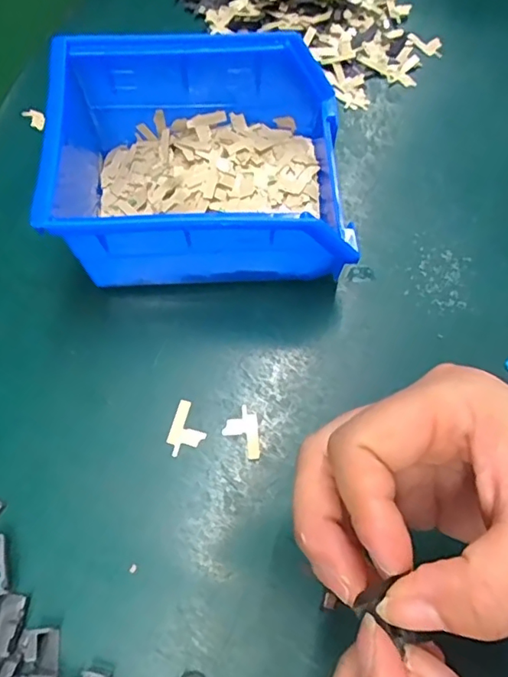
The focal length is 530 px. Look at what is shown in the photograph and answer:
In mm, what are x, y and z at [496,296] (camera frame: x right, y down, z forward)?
(131, -22, 285)

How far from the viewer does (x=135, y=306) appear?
0.28 meters

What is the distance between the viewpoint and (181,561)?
9.07 inches

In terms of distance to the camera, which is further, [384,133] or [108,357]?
[384,133]

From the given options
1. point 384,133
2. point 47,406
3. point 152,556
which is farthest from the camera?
point 384,133

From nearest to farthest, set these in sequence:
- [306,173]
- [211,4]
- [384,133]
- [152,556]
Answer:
[152,556]
[306,173]
[384,133]
[211,4]

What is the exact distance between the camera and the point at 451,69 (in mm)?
352

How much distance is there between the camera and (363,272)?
28.8 cm

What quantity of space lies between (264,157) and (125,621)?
0.23m

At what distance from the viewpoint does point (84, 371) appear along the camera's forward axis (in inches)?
10.32

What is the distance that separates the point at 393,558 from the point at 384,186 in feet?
0.75

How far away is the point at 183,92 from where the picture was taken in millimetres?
273

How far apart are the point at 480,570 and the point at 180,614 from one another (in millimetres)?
140

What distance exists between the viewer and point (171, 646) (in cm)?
21.9

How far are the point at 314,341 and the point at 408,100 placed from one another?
0.589 feet

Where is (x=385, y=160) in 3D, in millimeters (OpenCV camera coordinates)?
(79, -107, 317)

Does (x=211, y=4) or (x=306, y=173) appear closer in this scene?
(x=306, y=173)

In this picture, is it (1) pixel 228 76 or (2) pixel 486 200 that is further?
(2) pixel 486 200

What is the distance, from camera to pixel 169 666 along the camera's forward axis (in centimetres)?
21.7

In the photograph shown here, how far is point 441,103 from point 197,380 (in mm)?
240

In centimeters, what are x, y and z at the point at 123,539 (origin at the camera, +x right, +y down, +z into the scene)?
(-5.8, 8.9, 23.3)

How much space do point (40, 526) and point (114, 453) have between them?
0.144ft

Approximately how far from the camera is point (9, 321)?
0.27m
